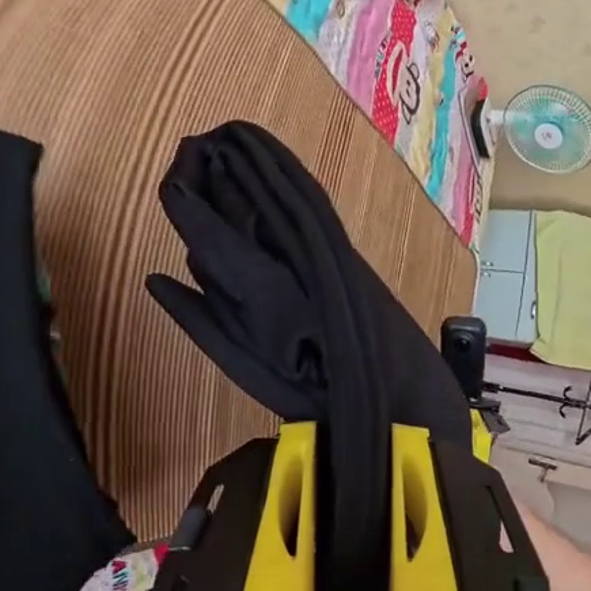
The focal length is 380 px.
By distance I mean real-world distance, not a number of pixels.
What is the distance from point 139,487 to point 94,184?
1.124 ft

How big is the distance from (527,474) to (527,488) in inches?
3.87

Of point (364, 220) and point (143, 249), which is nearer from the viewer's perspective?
point (143, 249)

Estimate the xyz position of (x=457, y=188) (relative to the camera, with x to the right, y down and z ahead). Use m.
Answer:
(0.539, -0.406, 1.295)

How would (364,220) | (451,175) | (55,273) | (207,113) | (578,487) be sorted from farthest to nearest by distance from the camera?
(578,487)
(451,175)
(364,220)
(207,113)
(55,273)

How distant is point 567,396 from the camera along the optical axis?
2.113 meters

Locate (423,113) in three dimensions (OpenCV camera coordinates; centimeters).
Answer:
(33.4, -54.6, 105.3)

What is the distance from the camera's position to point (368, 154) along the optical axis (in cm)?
84.0

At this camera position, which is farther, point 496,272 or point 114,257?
point 496,272

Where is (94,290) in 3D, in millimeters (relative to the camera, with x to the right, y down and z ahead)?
(-210, -18, 389)

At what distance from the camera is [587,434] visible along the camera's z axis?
6.450 feet

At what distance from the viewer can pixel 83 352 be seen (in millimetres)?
375

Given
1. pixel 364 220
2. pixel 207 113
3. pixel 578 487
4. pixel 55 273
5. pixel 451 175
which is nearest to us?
pixel 55 273

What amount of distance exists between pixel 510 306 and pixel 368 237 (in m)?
1.820

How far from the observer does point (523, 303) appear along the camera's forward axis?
7.137 ft

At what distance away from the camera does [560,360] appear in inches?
79.14

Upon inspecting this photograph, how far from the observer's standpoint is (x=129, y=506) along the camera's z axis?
38.9 centimetres

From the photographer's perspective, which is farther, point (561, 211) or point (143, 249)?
point (561, 211)

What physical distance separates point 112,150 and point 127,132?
29mm

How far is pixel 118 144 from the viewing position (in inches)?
16.04

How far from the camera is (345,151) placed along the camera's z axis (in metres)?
0.770

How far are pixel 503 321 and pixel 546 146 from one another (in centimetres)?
125.5

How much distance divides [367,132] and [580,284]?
79.43 inches
